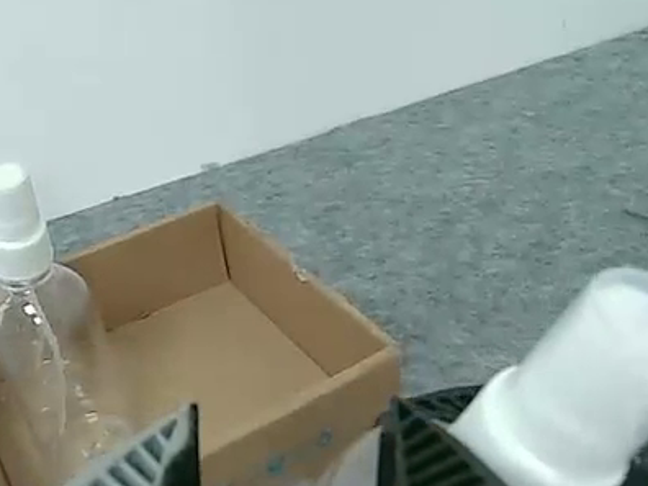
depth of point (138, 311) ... 49 centimeters
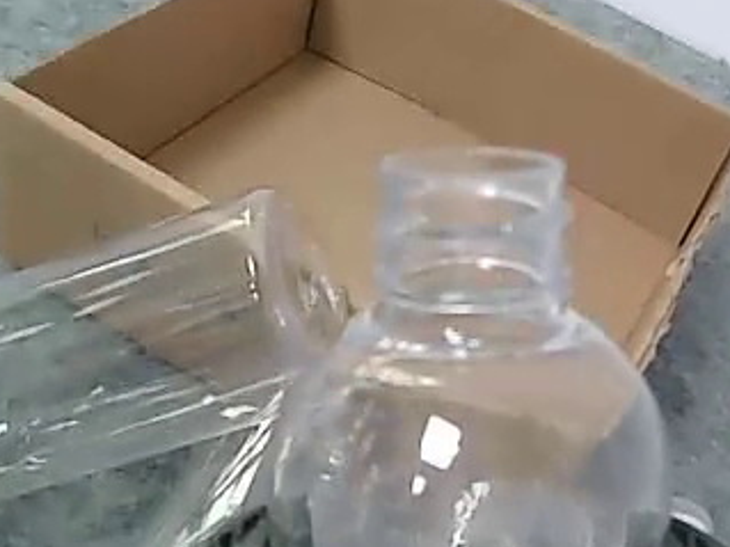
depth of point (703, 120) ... 34 centimeters
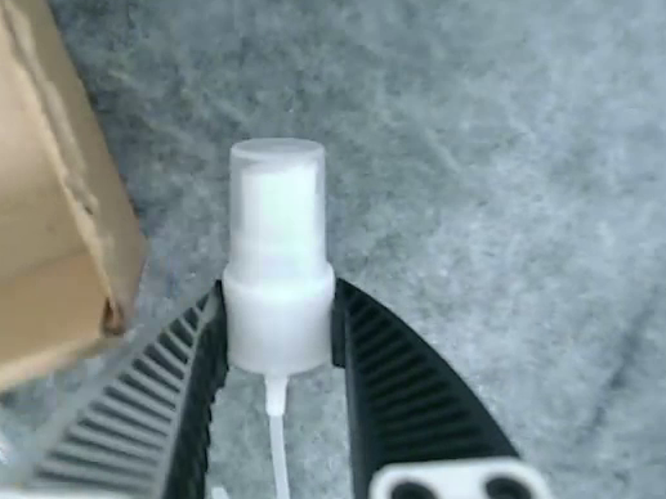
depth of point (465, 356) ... 16 centimeters
